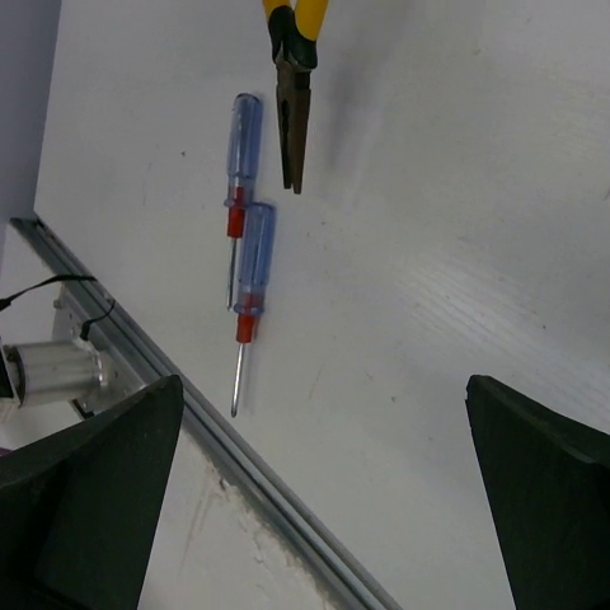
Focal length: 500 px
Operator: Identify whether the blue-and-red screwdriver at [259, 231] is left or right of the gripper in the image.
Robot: left
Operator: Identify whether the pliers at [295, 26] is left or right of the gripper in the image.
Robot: left
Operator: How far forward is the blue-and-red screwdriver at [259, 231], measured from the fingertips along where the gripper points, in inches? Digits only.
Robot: 7.5
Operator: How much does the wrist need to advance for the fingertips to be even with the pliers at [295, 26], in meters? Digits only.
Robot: 0.183
